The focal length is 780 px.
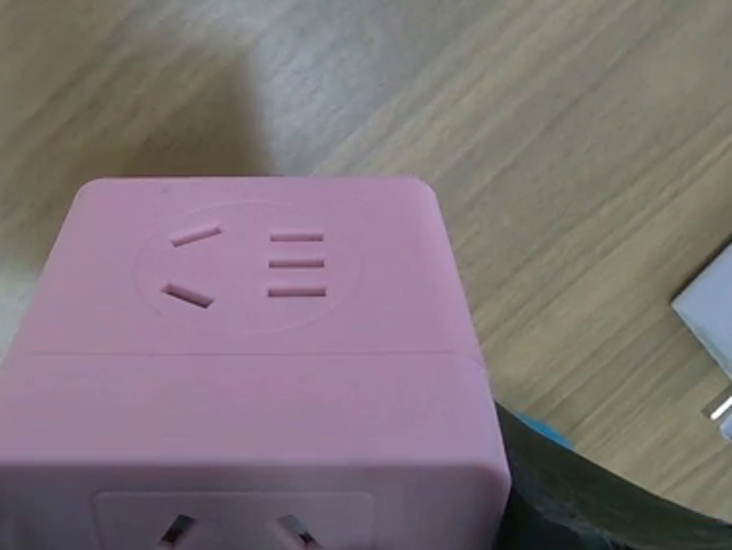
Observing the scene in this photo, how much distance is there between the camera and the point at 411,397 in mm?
87

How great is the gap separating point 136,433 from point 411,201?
0.059 m

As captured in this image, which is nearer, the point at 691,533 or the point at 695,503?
the point at 691,533

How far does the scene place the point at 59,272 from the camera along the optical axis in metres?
0.102

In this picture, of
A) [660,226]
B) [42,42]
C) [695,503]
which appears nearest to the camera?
[42,42]

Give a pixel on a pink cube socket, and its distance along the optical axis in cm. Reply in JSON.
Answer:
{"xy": [246, 397], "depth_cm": 8.5}

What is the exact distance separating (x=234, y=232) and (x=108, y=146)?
0.214 feet

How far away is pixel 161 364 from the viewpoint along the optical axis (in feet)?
0.290

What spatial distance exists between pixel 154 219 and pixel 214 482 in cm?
4.8

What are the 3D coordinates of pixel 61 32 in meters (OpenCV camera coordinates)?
(-0.060, -0.048, 0.148)

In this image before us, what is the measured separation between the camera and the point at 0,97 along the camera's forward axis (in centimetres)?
14.8

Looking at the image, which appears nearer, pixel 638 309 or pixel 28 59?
pixel 28 59

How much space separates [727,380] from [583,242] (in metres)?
0.095

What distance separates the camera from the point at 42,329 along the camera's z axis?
3.64 inches

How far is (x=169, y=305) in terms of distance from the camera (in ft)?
0.318

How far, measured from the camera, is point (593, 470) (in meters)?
0.096

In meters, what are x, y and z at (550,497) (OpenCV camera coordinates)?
(0.020, 0.024, 0.086)

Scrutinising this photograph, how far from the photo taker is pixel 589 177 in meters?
0.219
